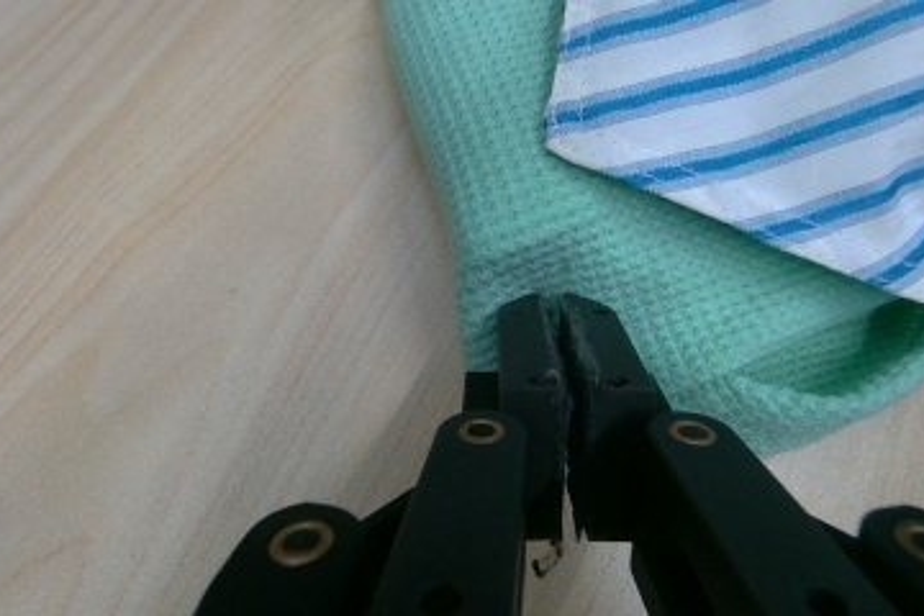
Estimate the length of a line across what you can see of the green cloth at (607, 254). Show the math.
True span ≈ 10.8 cm
Edges: (407, 102), (836, 427)
Span in the image = √((836 − 407)² + (427 − 102)²) = 538 px
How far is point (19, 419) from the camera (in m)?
0.11
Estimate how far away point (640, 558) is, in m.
0.07
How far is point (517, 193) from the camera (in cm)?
9.6
